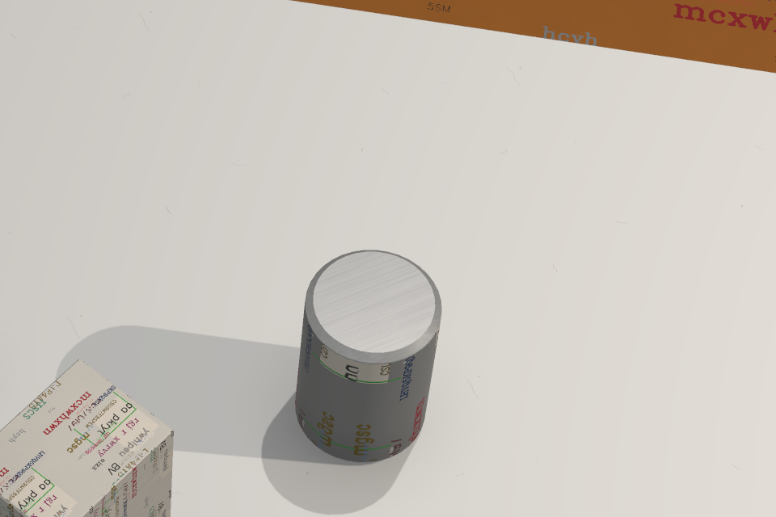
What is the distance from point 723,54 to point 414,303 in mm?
1462

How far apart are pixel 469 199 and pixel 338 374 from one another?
0.221 m

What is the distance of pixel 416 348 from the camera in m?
1.636

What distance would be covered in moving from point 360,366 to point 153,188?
9.54 inches

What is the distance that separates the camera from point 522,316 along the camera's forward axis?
1.784 m

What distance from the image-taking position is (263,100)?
1861 mm

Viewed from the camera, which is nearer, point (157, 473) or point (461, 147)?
point (157, 473)

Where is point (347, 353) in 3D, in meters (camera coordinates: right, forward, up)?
(-0.021, 1.630, -0.051)

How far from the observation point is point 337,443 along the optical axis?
5.580 ft

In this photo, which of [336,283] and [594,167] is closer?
[336,283]

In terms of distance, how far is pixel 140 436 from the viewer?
1.510 meters

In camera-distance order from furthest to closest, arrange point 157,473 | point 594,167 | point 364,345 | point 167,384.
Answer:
1. point 594,167
2. point 167,384
3. point 364,345
4. point 157,473

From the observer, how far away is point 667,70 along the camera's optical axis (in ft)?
6.230

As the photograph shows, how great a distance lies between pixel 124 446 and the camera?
1.506m

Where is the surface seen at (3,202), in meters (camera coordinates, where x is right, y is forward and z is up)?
(-0.226, 1.802, 0.033)

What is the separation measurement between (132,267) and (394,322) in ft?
0.688

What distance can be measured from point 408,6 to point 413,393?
56.19 inches

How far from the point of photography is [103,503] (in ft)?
4.902

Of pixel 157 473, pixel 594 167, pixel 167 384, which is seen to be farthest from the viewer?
pixel 594 167

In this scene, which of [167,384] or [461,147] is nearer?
[167,384]

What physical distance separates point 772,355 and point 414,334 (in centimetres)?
25.5

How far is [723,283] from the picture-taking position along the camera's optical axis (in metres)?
1.809

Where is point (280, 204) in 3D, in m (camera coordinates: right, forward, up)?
(-0.064, 1.817, 0.032)
